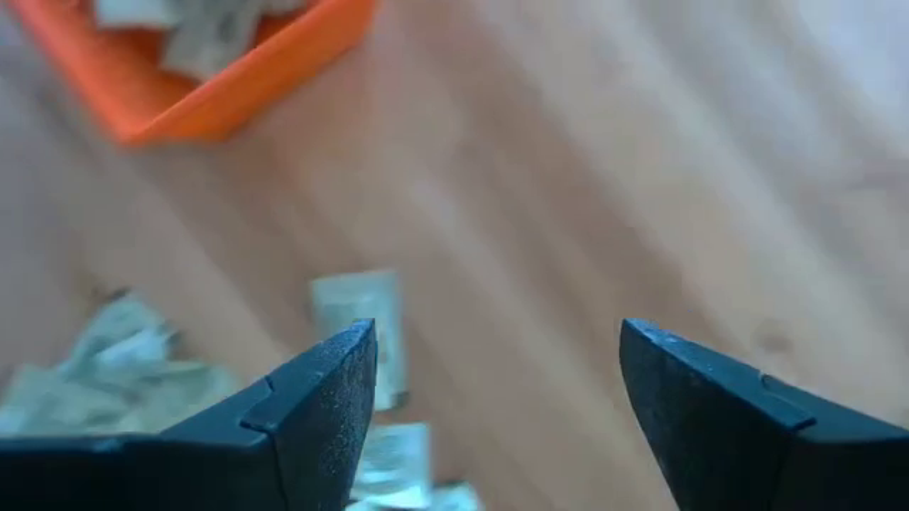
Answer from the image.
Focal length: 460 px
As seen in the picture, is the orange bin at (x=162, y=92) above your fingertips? yes
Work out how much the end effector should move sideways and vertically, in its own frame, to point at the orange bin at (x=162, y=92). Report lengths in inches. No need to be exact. 5 inches left; 2 inches up
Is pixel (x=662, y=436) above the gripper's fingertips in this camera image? no
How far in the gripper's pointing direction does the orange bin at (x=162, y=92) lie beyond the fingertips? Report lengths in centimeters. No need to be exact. 11 centimeters
